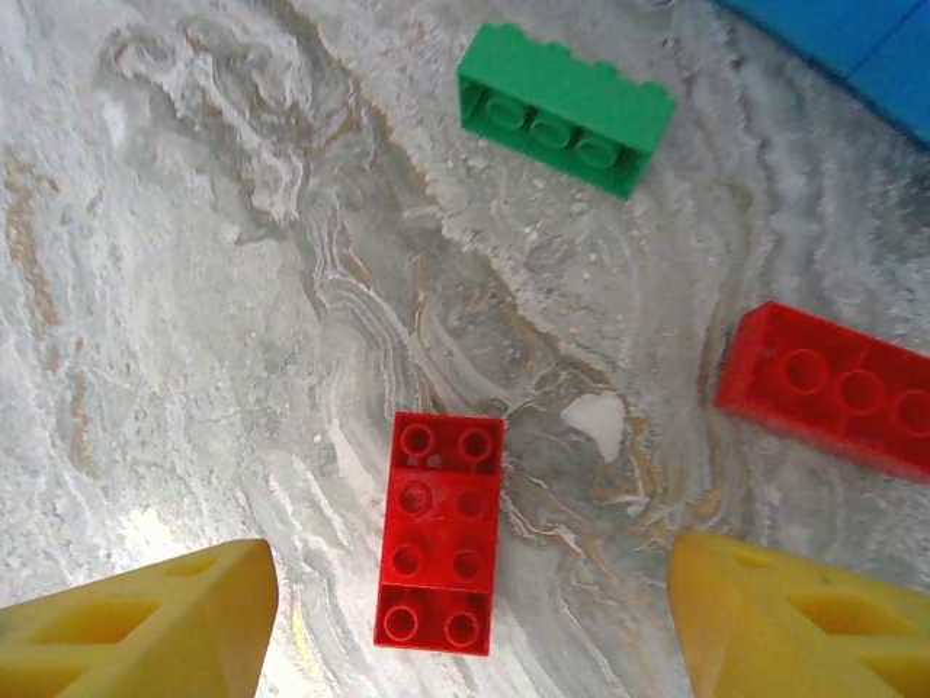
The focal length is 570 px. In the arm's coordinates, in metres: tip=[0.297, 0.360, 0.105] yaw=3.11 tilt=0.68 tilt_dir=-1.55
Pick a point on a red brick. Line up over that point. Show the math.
Red brick: at (441, 550)
Going straight down, the gripper lands at: (481, 533)
Error right in the picture ≈ -0.011 m
Error up in the picture ≈ -0.004 m
Picture right, in the arm's axes = (cos(yaw), sin(yaw)) = (cos(3.11), sin(3.11)) = (-1.000, 0.032)
Picture up, in the arm's axes = (-sin(yaw), cos(yaw)) = (-0.032, -1.000)
Move = error right · picture right + error up · picture up = -0.011 · (-1.000, 0.032) + (-0.004) · (-0.032, -1.000) = (0.011, 0.004) m
Target = tip + move = (0.297, 0.360) + (0.011, 0.004) = (0.308, 0.364) m
Length of the move = √(0.011² + 0.004²) = 0.012 m
Lined up to begin with (within 0.02 m)? 0.012 < 0.02, so yes
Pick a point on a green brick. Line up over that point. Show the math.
Green brick: at (564, 111)
Going straight down, the gripper lands at: (481, 533)
Error right in the picture ≈ 0.027 m
Error up in the picture ≈ 0.119 m
Picture right, in the arm's axes = (cos(yaw), sin(yaw)) = (cos(3.11), sin(3.11)) = (-1.000, 0.032)
Picture up, in the arm's axes = (-sin(yaw), cos(yaw)) = (-0.032, -1.000)
Move = error right · picture right + error up · picture up = 0.027 · (-1.000, 0.032) + 0.119 · (-0.032, -1.000) = (-0.031, -0.118) m
Target = tip + move = (0.297, 0.360) + (-0.031, -0.118) = (0.266, 0.242) m
Length of the move = √((-0.031)² + (-0.118)²) = 0.122 m
Lined up to begin with (within 0.02 m)? 0.122 ≥ 0.02, so no
